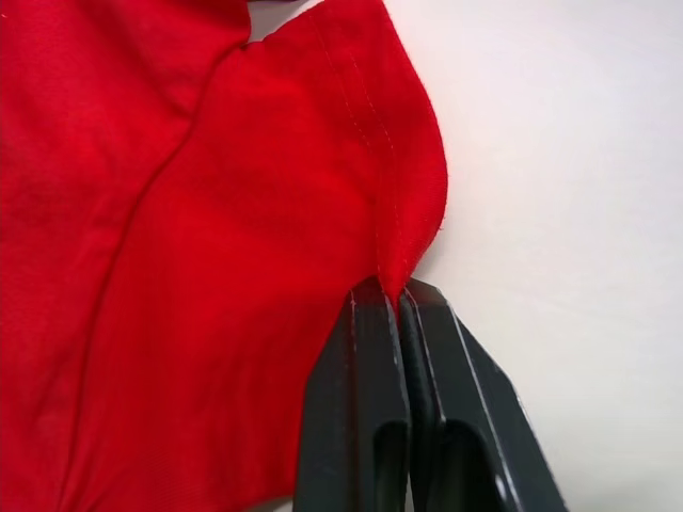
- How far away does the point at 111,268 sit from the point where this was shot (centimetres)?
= 11
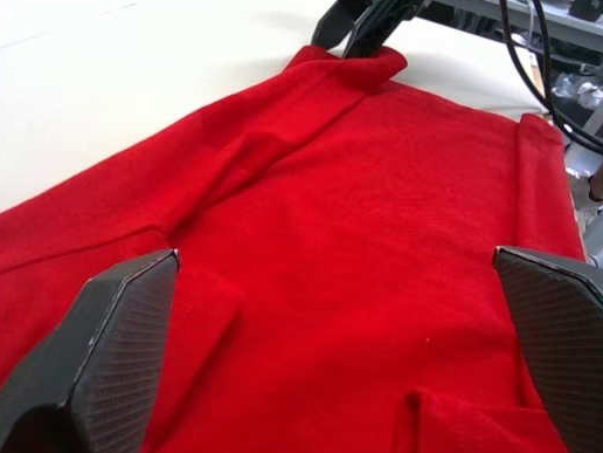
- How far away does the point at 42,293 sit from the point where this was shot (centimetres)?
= 16
